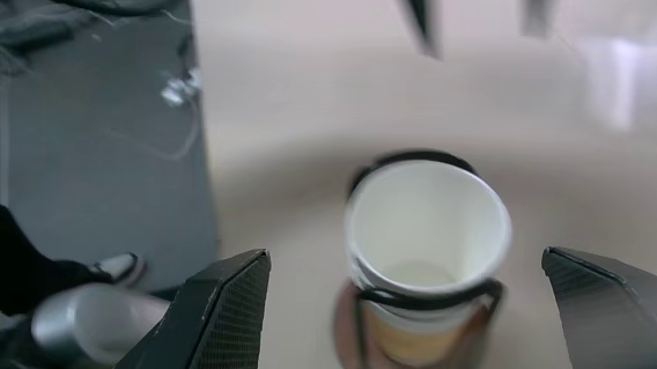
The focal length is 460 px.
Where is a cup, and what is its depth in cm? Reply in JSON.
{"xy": [428, 229], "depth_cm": 24.2}
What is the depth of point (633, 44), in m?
0.48
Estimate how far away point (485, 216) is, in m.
0.22
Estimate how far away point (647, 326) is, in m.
0.07
